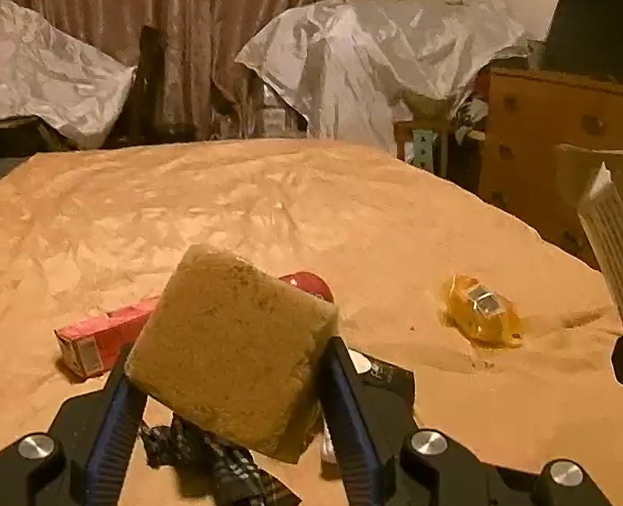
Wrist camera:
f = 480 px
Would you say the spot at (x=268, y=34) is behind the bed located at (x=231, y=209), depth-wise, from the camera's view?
Yes
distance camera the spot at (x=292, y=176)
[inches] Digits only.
42.6
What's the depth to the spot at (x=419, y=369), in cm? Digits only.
42.5
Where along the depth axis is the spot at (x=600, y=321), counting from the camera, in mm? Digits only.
491
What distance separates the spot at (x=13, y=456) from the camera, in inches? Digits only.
2.6
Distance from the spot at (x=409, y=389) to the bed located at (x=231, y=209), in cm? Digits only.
56.7
